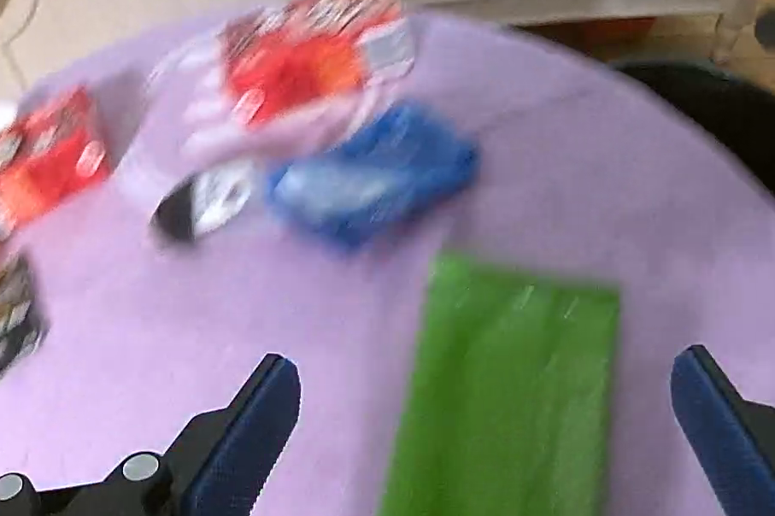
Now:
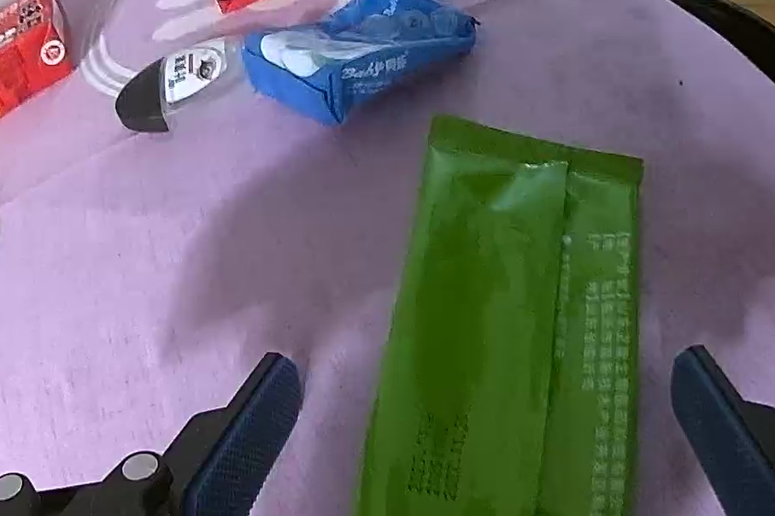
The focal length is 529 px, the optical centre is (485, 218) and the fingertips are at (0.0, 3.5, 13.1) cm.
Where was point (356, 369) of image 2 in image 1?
[364, 481]
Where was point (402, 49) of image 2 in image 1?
[407, 188]
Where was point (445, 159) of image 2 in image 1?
[445, 294]
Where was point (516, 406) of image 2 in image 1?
[499, 508]
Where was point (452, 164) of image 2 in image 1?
[451, 299]
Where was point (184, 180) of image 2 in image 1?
[217, 300]
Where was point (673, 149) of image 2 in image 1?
[655, 269]
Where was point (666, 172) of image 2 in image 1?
[646, 295]
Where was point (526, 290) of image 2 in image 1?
[512, 412]
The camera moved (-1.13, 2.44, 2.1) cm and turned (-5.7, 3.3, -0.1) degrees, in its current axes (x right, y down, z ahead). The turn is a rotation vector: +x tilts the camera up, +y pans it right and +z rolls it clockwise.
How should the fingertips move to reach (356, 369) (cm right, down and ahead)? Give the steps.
In image 1: (364, 481)
Lens distortion: too large to triangulate
Depth by eye ≈ 12.0 cm
Right of the camera ≈ -3.1 cm
Down from the camera ≈ 3.6 cm
Offset = (right, down, depth) - fingertips = (-3.1, 3.6, 12.0) - (0.0, 3.5, 13.1) = (-3.1, 0.1, -1.1) cm
Would the fingertips close on that exact spot? maybe
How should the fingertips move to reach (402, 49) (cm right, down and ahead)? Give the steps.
In image 1: (407, 188)
Lens distortion: too large to triangulate
Depth by eye ≈ 15.8 cm
Right of the camera ≈ -2.6 cm
Down from the camera ≈ -5.3 cm
Offset = (right, down, depth) - fingertips = (-2.6, -5.3, 15.8) - (0.0, 3.5, 13.1) = (-2.6, -8.8, 2.7) cm
Would the fingertips close on that exact spot? no
